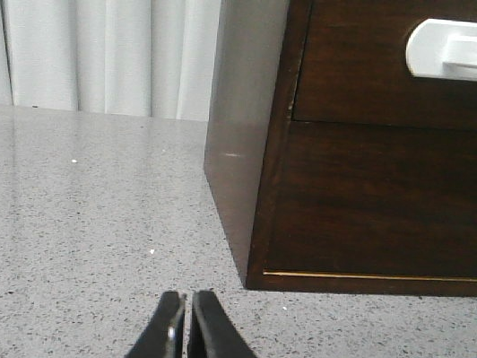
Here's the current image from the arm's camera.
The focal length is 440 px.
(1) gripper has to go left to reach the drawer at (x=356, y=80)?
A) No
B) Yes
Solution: A
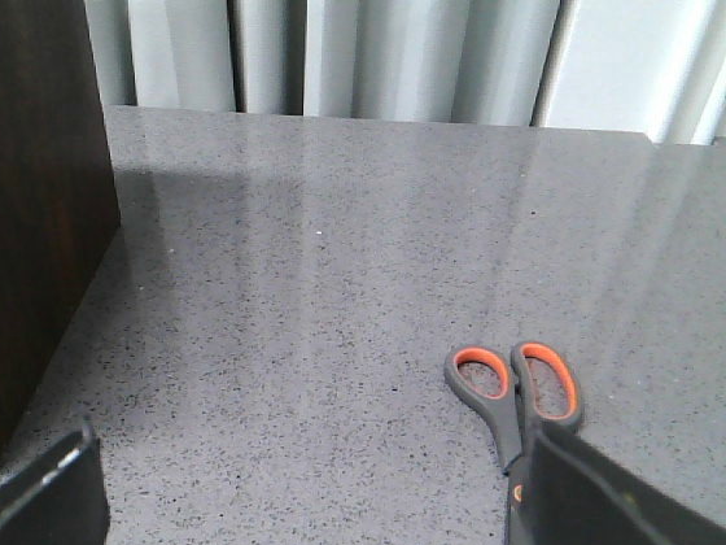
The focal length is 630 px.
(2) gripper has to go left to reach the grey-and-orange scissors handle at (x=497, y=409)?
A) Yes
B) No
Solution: B
